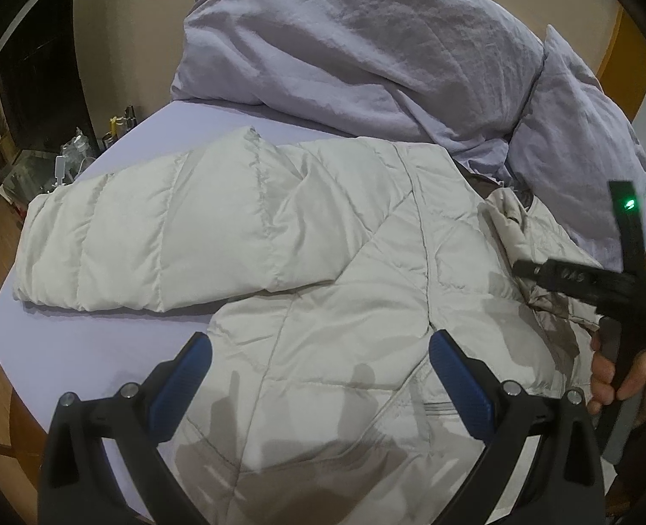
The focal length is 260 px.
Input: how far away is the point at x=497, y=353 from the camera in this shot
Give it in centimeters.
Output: Its depth is about 15.5 centimeters.
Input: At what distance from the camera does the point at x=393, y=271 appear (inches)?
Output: I'd say 7.8 inches.
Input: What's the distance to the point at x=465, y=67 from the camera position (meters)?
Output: It's about 0.243 meters away.
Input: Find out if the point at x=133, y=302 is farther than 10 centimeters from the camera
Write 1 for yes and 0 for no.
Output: 1
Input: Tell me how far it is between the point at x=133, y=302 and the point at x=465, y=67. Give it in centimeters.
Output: About 45.8 centimeters.
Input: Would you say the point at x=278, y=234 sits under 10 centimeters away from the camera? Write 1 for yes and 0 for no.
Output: 0
